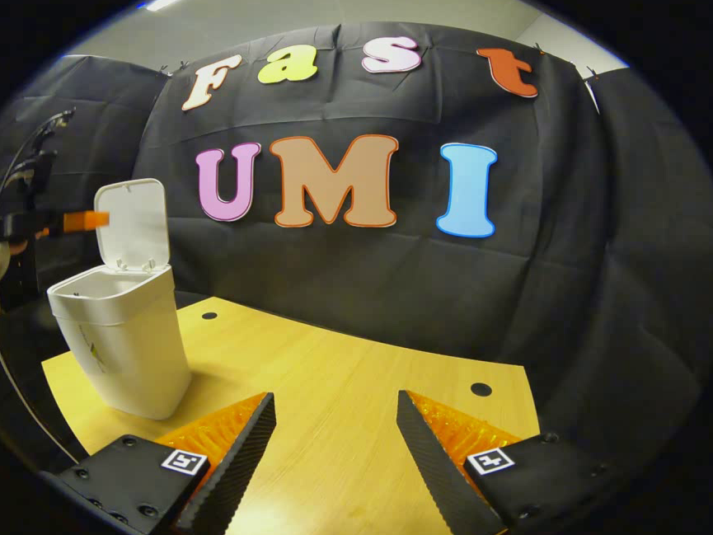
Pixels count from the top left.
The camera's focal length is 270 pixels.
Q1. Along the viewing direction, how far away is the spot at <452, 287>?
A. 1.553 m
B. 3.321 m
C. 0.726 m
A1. C

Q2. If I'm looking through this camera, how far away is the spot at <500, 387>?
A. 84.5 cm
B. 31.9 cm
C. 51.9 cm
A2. C

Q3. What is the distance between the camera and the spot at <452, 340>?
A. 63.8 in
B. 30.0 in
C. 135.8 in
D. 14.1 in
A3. B

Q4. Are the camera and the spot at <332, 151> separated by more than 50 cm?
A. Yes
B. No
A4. A

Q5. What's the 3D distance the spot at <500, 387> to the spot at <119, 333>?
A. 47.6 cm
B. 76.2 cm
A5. B

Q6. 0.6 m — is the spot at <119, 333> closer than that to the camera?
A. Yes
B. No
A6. A

